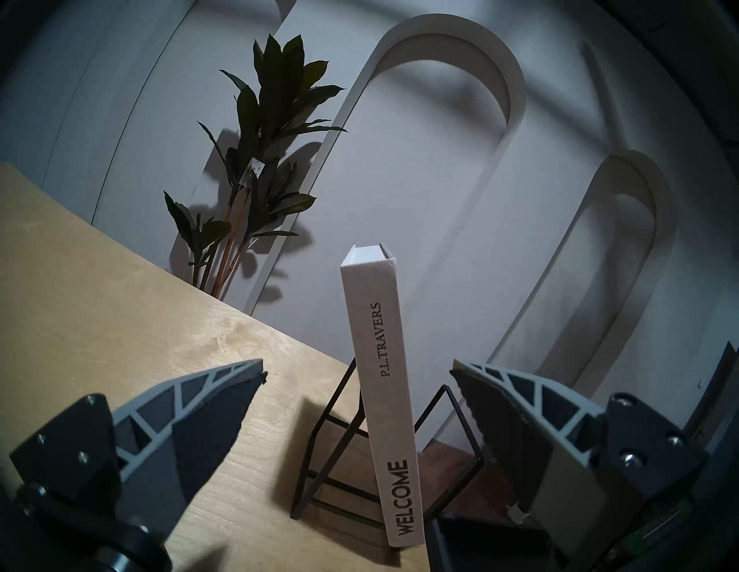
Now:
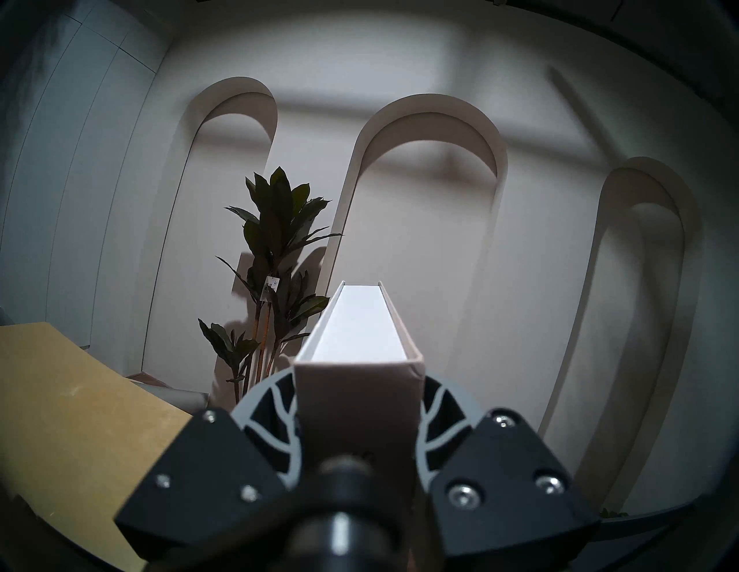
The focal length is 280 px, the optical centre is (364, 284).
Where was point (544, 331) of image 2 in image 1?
[511, 281]
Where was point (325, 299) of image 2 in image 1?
[309, 198]
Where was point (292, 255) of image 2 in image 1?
[284, 141]
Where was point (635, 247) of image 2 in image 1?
[608, 232]
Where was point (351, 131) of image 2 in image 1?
[376, 29]
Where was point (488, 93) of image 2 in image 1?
[524, 41]
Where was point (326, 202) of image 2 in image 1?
[338, 90]
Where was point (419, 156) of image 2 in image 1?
[438, 78]
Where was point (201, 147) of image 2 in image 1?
[199, 11]
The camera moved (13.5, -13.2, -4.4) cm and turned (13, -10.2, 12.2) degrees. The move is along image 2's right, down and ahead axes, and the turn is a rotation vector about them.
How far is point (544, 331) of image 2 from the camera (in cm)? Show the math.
In image 1: (511, 281)
Lens distortion: too large to triangulate
Depth ≈ 129.0 cm
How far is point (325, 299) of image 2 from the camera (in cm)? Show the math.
In image 1: (309, 198)
Lens distortion: small
Corrected for the turn = (309, 198) rotated by (-13, 10.2, -12.2) degrees = (351, 272)
Shift in y = 272 − 299 = -27 px
Pixels from centre = 272 − 284 = -12 px
Depth = (focal length × move down − pixels from centre × move ahead) ÷ shift = (280 × (-13.2) − (-12) × (-4.4)) ÷ (-27) = (-3696 − 52.8) ÷ (-27) = -3748.8 ÷ (-27) = 138.8 cm
